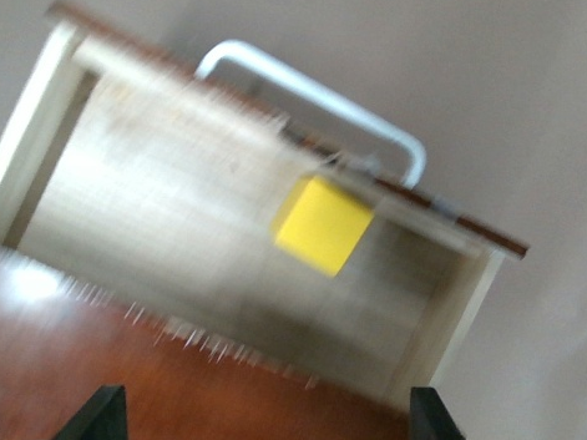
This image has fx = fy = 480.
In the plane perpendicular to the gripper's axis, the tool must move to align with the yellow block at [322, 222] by 25mm to the right and 45mm up.
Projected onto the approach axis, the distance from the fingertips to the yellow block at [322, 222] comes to 152mm.
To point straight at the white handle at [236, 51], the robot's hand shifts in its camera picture up.
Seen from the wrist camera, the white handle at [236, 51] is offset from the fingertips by 49mm to the left.
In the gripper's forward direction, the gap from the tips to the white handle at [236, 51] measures 304mm.
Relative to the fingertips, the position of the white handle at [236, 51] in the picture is higher.
